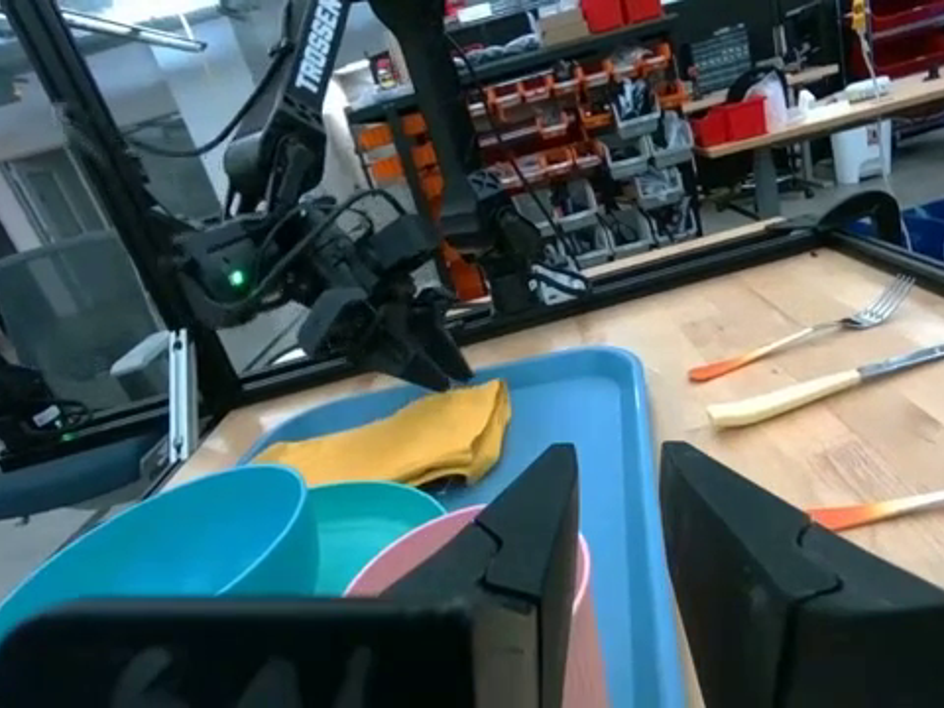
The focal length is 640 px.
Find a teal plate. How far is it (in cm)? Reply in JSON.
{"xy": [368, 512], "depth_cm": 41.1}
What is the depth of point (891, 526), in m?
0.310
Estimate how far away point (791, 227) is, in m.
0.732
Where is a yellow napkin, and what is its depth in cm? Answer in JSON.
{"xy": [435, 441], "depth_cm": 46.2}
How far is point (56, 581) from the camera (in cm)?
31.8
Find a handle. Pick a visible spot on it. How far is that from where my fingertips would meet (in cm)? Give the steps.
Where the fingertips would meet: at (614, 465), depth ≈ 10.9 cm
Handle: at (736, 413), depth ≈ 42.1 cm
Ahead = object depth − fingertip depth = 42.1 − 10.9 = 31.2 cm
Right of the fingertips ≈ 11.1 cm
Down from the fingertips ≈ 1.9 cm
Straight-line distance = √(ahead² + right² + down²) = √(31.2² + 11.1² + 1.9²) = 33.2 cm
